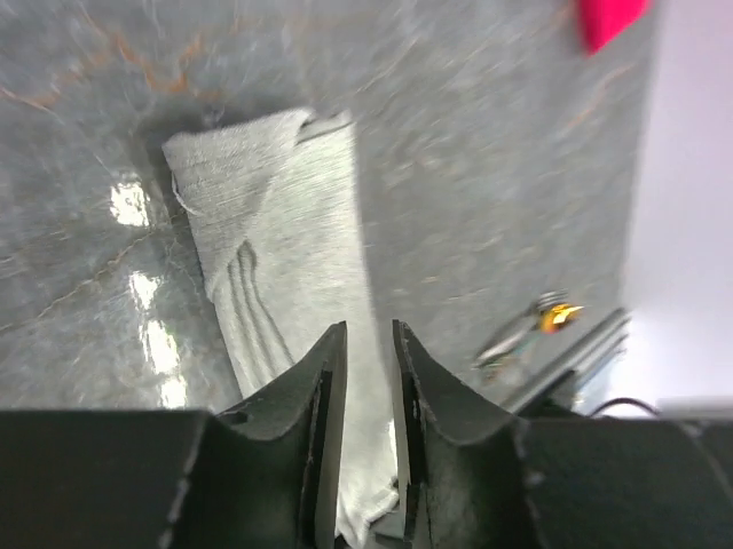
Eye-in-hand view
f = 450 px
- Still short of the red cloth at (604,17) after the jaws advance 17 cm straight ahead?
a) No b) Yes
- b) Yes
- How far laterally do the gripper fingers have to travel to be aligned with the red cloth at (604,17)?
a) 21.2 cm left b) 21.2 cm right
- b) 21.2 cm right
